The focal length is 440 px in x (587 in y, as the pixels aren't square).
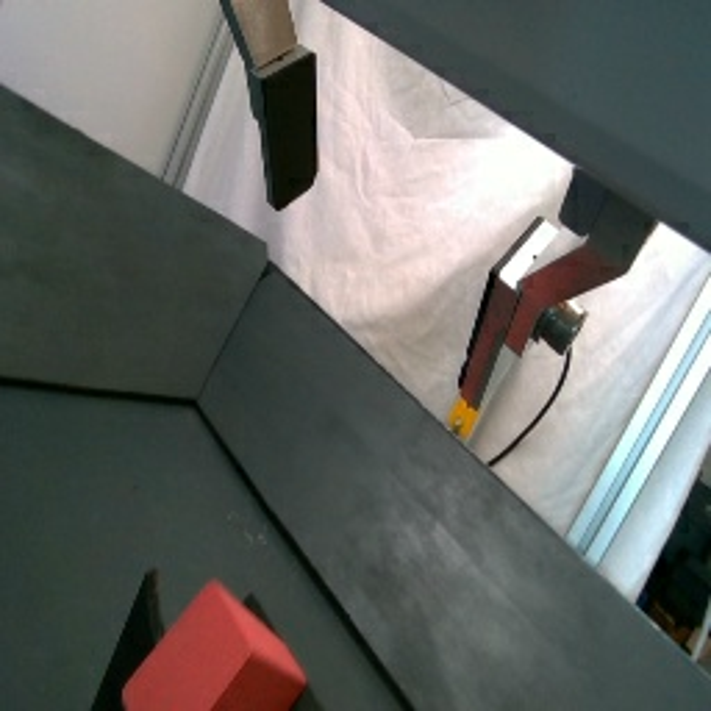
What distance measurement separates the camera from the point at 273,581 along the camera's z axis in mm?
397

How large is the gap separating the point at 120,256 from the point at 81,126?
20.09 inches

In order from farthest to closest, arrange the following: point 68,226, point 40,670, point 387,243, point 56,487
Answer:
point 387,243 > point 68,226 > point 56,487 > point 40,670

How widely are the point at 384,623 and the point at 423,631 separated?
36mm

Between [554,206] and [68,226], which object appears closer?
[68,226]

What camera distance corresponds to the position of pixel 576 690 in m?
0.372

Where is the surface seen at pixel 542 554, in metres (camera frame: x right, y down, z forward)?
(0.197, 0.148, 0.434)

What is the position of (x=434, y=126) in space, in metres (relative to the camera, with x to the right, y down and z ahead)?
(0.141, -0.282, 0.702)

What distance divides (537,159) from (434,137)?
0.169m

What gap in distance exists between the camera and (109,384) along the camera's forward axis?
45.2 cm

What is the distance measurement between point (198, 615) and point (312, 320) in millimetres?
469

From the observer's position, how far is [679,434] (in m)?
0.476

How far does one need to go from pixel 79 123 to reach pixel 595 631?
1009 millimetres

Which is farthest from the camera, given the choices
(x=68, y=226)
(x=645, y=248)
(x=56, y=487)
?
(x=645, y=248)

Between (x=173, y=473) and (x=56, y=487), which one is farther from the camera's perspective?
(x=173, y=473)

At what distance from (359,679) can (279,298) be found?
39.9 centimetres

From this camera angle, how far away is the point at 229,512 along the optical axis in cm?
43.5

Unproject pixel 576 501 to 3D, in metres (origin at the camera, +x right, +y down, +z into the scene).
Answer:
(0.278, 0.130, 0.524)

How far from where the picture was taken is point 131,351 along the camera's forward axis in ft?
1.567

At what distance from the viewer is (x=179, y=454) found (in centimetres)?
45.6

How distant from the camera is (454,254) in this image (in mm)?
620

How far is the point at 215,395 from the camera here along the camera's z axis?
1.803 ft

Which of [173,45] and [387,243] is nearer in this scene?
[387,243]
